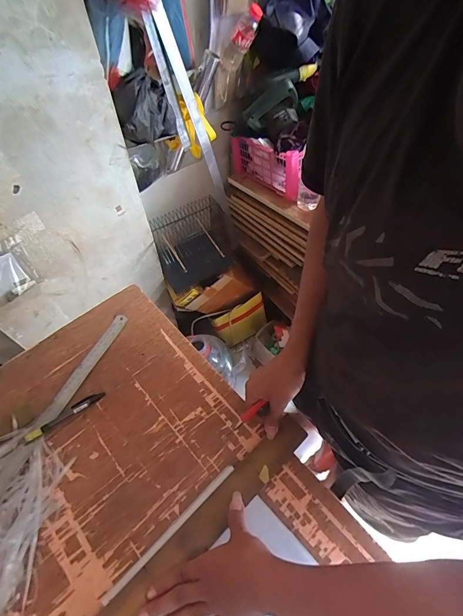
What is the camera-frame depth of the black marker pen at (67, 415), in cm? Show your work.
Edges: (24, 440), (103, 392)
Physical size across the line of sight ≈ 15.2 cm
Size in the image = √((103 - 24)² + (440 - 392)²) = 92 px
Focal length ≈ 330 px
Distance from the camera = focal length · physical size / size in the image = 330 · 15.2 / 92 = 54.5 cm
